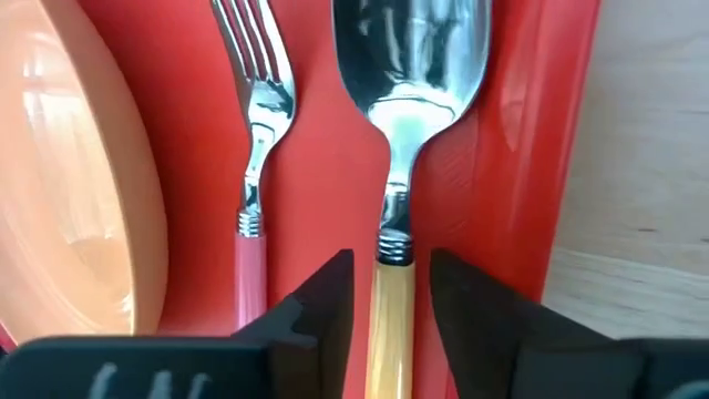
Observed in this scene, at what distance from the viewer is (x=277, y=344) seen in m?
0.037

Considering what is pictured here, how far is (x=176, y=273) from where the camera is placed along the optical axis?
0.178 metres

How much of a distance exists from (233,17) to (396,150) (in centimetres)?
7.0

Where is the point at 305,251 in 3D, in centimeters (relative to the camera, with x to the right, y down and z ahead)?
(-1.9, 1.9, 13.7)

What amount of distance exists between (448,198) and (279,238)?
0.068 m

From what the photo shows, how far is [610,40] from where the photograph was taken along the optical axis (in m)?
0.084

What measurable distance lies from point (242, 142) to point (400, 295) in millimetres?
82

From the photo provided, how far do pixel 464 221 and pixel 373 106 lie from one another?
42 mm

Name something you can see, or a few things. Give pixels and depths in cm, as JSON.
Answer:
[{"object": "pink-handled fork", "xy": [257, 166], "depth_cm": 13.2}, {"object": "orange-handled spoon", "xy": [398, 166], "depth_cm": 10.2}]

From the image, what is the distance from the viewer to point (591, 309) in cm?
10.0

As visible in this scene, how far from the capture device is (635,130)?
0.086 m

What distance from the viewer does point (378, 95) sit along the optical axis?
0.097 metres

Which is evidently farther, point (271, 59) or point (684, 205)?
point (271, 59)

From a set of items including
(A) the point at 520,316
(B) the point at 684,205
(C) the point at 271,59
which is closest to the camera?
(A) the point at 520,316

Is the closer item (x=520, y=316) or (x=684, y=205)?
(x=520, y=316)

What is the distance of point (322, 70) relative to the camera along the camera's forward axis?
0.114 meters

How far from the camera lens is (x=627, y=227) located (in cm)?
9.1

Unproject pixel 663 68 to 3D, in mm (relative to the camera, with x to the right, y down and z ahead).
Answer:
(70, -30, 81)
